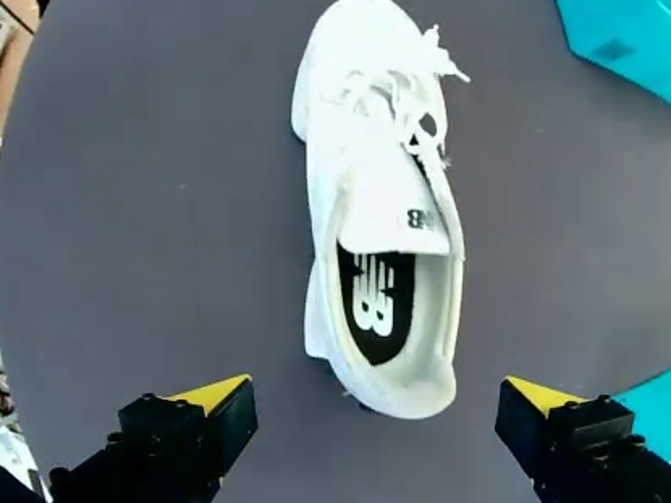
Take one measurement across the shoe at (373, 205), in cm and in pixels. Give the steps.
Physical size ≈ 7.3 cm
Opposite edges: (308, 204), (454, 208)
Size in the image = √((454 - 308)² + (208 - 204)²) = 146 px
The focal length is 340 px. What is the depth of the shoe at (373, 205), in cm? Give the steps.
Depth = focal length × physical size / size in the image = 340 × 7.3 / 146 = 17.0 cm
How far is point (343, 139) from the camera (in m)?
0.166
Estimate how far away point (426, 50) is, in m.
0.192
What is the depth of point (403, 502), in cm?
26.8
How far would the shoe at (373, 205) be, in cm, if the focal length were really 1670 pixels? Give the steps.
Depth = focal length × physical size / size in the image = 1670 × 7.3 / 146 = 83.5 cm
